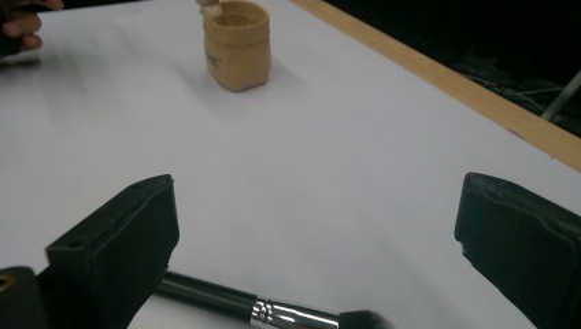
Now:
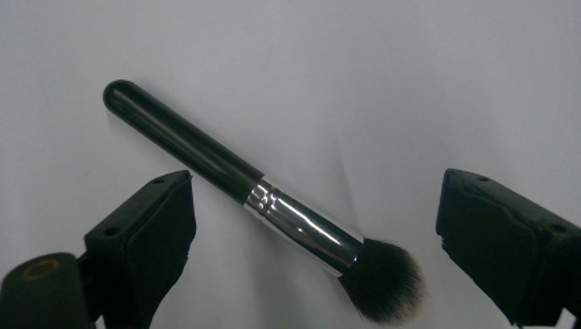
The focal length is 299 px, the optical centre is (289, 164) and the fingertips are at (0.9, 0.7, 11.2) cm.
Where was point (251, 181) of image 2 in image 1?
[250, 301]
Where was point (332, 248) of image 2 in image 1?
[318, 326]
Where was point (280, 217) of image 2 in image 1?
[277, 319]
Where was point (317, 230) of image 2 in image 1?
[304, 317]
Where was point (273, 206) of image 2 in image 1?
[270, 311]
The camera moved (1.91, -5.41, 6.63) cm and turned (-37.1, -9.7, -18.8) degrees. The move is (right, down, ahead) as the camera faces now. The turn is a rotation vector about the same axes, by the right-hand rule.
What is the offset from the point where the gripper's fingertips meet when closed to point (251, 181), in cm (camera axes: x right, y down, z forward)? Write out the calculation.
Match in image 1: (250, 301)
Lens distortion: small
Corrected for the turn = (250, 301) rotated by (37.1, 9.7, 18.8) degrees = (295, 90)
Parallax in y = 90 − 181 = -91 px
Pixels from centre = 90 − 164 = -74 px
Depth = (focal length × move down − pixels from centre × move ahead) / parallax = (299 × (-5.41) − (-74) × 6.63) / (-91) = (-1617.59 − (-490.62)) / (-91) = -1126.97 / (-91) = 12.4 cm
Right of the camera = (x − centre x) × depth / focal length = (251 − 289) × 12.4 / 299 = -1.6 cm
Down from the camera = (y − centre y) × depth / focal length = (181 − 164) × 12.4 / 299 = 0.7 cm
From the fingertips = (right, down, depth) − fingertips = (-1.6, 0.7, 12.4) − (0.9, 0.7, 11.2) = (-2.5, 0.0, 1.2) cm
Between the fingers? maybe
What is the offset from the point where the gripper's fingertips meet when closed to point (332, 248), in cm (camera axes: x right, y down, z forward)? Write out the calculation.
Match in image 1: (318, 326)
Lens distortion: small
Corrected for the turn = (318, 326) rotated by (37.1, 9.7, 18.8) degrees = (346, 131)
Parallax in y = 131 − 248 = -117 px
Pixels from centre = 131 − 164 = -33 px
Depth = (focal length × move down − pixels from centre × move ahead) / parallax = (299 × (-5.41) − (-33) × 6.63) / (-117) = (-1617.59 − (-218.79)) / (-117) = -1398.8 / (-117) = 12.0 cm
Right of the camera = (x − centre x) × depth / focal length = (332 − 289) × 12.0 / 299 = 1.7 cm
Down from the camera = (y − centre y) × depth / focal length = (248 − 164) × 12.0 / 299 = 3.4 cm
From the fingertips = (right, down, depth) − fingertips = (1.7, 3.4, 12.0) − (0.9, 0.7, 11.2) = (0.8, 2.7, 0.8) cm
Between the fingers? no
